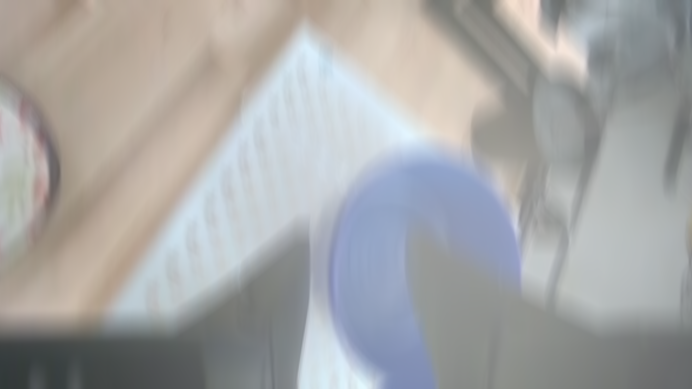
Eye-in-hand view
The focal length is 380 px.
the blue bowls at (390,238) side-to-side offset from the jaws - 29 millimetres right
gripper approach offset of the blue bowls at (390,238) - 108 millimetres
